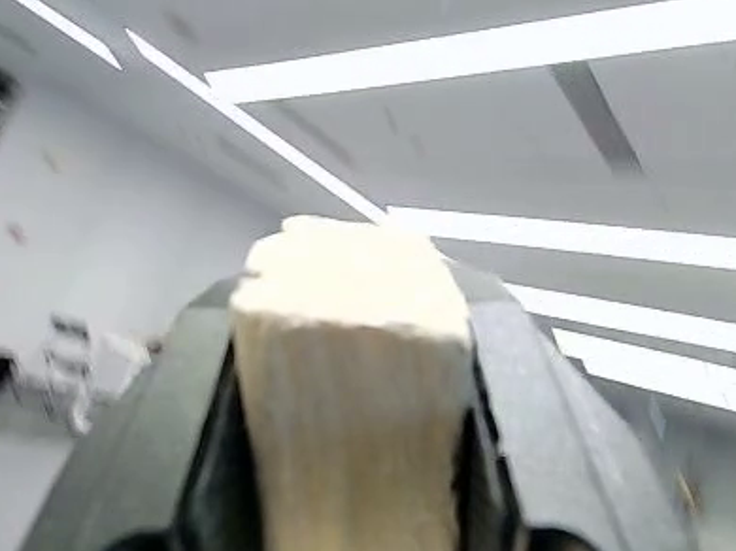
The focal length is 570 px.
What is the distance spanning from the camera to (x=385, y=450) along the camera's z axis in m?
0.064

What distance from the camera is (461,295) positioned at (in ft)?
0.244

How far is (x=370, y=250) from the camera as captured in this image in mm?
76

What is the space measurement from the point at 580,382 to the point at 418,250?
27mm

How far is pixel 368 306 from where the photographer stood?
0.063 metres

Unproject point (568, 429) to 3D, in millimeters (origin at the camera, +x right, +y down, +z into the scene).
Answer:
(21, 16, 60)

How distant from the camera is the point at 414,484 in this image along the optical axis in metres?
0.065

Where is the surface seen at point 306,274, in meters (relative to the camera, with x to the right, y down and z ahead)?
(-0.007, 0.000, 0.068)

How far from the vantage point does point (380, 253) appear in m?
0.075

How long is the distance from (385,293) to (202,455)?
0.084 ft

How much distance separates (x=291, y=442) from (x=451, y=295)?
2.5cm

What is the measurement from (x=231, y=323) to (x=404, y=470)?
0.026m

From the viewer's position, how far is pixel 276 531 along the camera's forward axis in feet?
0.226

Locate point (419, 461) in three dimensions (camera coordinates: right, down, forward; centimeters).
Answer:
(0.6, 2.1, 6.4)

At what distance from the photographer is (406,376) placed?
62 millimetres

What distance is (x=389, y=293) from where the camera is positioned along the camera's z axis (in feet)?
0.215

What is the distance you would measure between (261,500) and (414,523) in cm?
1.8

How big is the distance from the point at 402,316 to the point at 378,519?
0.080ft
